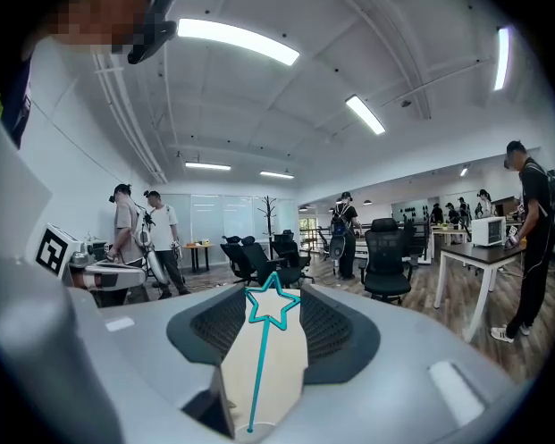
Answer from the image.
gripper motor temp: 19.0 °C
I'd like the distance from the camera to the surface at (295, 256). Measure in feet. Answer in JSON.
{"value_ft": 7.4}
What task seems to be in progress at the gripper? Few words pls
handling a teal wand
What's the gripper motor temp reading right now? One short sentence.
The gripper motor is at 19.0 °C.
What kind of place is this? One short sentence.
It's a large indoor workspace with white walls and a wood-look floor.
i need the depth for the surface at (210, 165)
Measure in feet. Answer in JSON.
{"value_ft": 10.3}
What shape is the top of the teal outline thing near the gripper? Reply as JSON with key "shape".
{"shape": "star"}
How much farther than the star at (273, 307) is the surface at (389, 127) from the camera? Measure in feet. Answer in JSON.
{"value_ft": 6.4}
